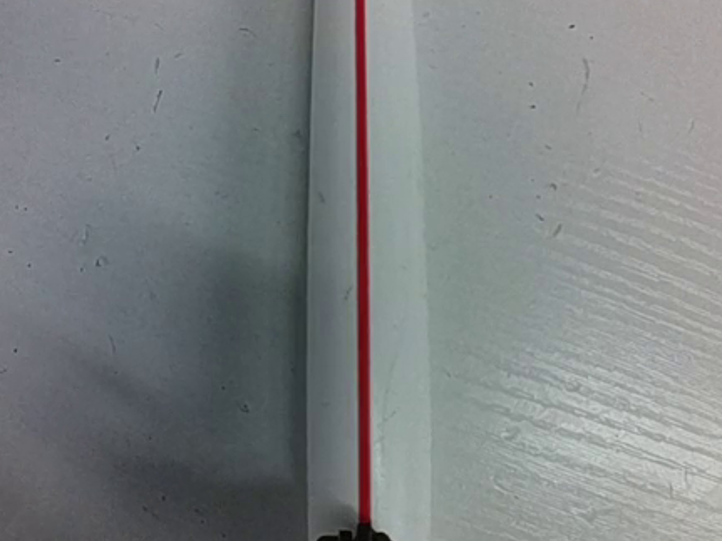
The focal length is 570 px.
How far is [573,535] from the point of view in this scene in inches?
4.50

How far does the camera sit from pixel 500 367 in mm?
124

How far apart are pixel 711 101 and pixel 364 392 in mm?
121

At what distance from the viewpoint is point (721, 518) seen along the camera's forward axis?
11.0cm

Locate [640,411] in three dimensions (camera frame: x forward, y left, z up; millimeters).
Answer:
(118, -65, -33)

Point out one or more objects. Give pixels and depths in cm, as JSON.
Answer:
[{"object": "floor pipe", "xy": [364, 206], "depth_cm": 13.5}]

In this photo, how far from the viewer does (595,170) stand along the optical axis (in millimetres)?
131

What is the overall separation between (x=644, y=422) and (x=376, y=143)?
0.306ft

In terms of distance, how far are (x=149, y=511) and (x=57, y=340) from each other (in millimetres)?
51

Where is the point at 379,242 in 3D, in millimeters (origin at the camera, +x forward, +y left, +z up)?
(133, -4, 7)

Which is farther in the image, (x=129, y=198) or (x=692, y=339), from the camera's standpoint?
(x=129, y=198)

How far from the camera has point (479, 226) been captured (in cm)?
13.2

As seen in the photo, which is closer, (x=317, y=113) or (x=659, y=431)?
(x=659, y=431)

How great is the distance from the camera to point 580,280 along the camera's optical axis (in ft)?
0.415

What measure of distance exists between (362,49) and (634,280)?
0.091 meters

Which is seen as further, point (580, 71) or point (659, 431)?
point (580, 71)

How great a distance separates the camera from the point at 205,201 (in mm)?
140

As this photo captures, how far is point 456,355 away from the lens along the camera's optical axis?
12.6 centimetres
